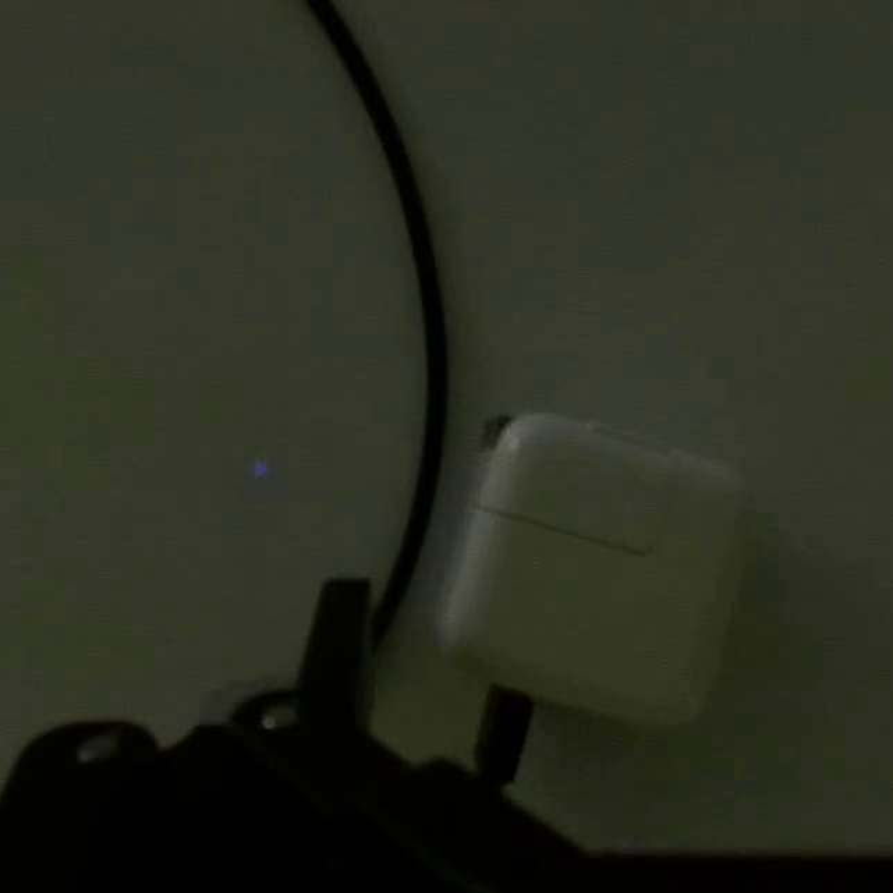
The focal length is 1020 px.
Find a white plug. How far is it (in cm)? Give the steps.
Location: (599, 559)
Endpoints: (466, 530), (731, 611)
Size in pixels = √((731 − 466)² + (611 − 530)²) = 277 px
Real size ≈ 4.6 cm
Distance from the camera = focal length × real size / size in pixels = 1020 × 4.6 / 277 = 16.9 cm
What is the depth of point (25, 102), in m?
0.187
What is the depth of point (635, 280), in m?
0.200
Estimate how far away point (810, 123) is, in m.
0.202
